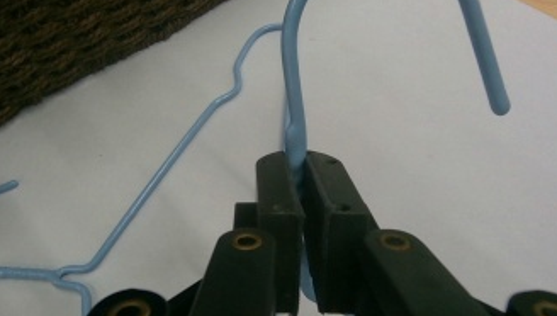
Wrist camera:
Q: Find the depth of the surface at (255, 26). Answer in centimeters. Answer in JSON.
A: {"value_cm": 29}
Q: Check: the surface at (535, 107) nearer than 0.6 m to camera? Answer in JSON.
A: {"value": true}
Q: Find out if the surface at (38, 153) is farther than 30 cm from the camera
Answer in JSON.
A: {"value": false}
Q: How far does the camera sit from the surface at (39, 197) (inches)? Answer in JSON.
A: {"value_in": 8}
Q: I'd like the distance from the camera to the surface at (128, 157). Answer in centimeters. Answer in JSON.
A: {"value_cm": 23}
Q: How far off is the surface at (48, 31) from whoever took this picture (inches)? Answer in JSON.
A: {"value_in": 9}
